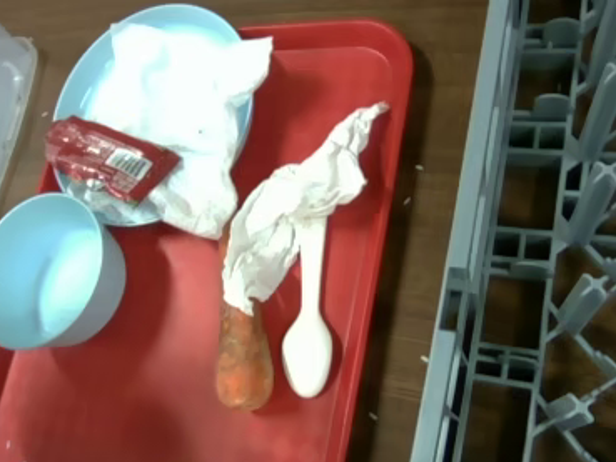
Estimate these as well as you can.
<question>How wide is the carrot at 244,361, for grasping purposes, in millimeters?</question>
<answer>My estimate is 32 mm.</answer>
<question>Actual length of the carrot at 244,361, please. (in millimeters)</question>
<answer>Roughly 58 mm at its longest.</answer>
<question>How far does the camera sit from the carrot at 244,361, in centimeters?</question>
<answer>It's about 33.1 cm away.</answer>
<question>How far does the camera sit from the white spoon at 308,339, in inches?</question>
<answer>Roughly 13.8 in from the viewpoint.</answer>
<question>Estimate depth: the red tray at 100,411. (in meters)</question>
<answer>Roughly 0.395 m from the viewpoint.</answer>
